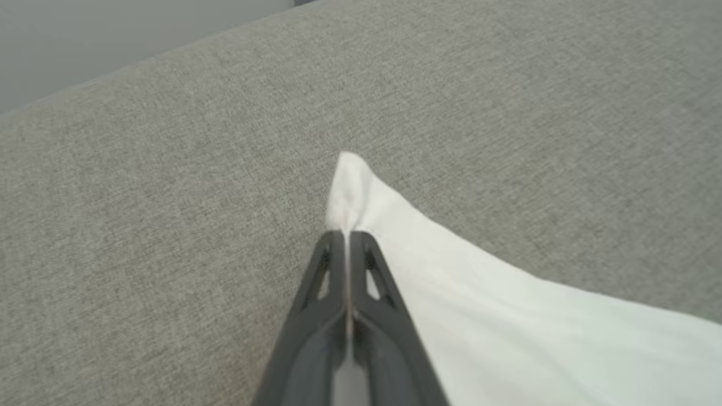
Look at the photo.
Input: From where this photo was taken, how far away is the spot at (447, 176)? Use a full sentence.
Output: The distance from the camera to the spot at (447, 176) is 15.3 centimetres.
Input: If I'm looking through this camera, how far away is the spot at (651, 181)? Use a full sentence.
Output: From the lens, the spot at (651, 181) is about 15.7 centimetres away.
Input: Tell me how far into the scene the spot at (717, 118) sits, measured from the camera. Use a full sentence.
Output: From where the picture was taken, the spot at (717, 118) is about 17.8 centimetres away.
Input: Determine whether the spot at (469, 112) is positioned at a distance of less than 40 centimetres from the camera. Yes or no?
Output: Yes
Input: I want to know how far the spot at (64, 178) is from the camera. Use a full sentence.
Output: Measured from the camera, the spot at (64, 178) is 15.1 centimetres away.
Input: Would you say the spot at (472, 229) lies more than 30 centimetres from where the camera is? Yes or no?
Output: No
